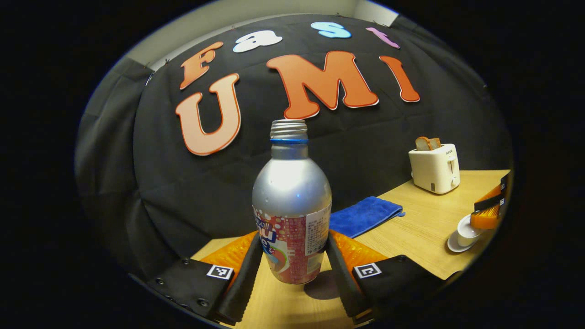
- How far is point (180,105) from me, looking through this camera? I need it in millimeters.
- ~398 millimeters
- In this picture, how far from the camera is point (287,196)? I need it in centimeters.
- ~8.6 centimeters
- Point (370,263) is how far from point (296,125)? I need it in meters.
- ~0.115 meters
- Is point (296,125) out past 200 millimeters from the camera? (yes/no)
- no
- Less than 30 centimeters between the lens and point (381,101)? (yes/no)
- no
